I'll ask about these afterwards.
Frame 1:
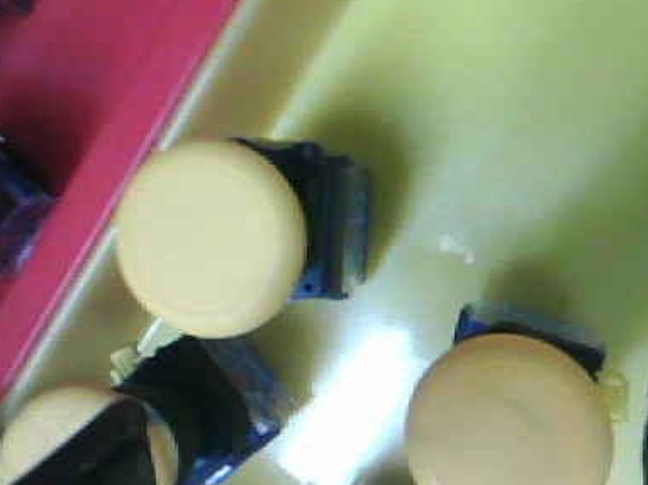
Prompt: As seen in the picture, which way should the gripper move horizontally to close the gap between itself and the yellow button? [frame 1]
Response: right

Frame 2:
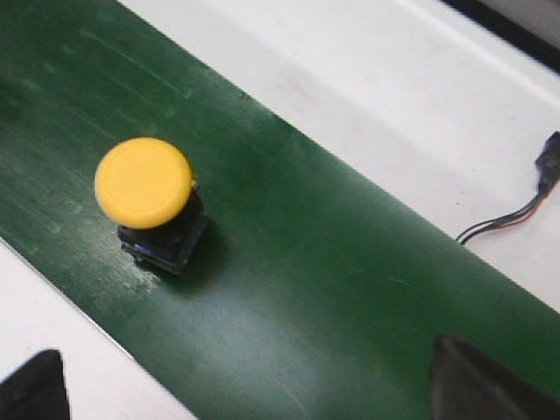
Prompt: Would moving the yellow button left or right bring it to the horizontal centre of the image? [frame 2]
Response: right

